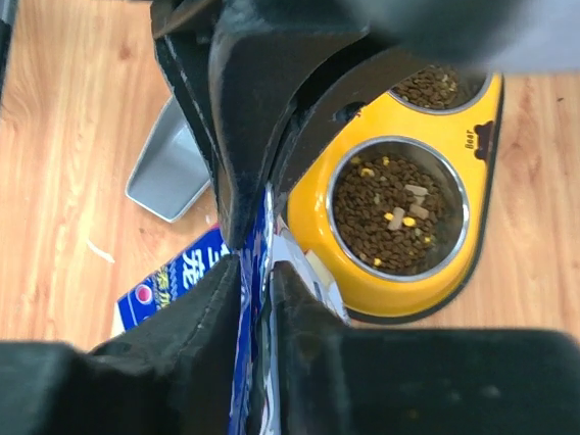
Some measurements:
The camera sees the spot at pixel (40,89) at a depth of 431 millimetres.
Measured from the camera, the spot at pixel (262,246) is 142 millimetres away.
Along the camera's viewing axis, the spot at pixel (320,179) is 414 millimetres out.
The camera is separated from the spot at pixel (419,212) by 437 millimetres.
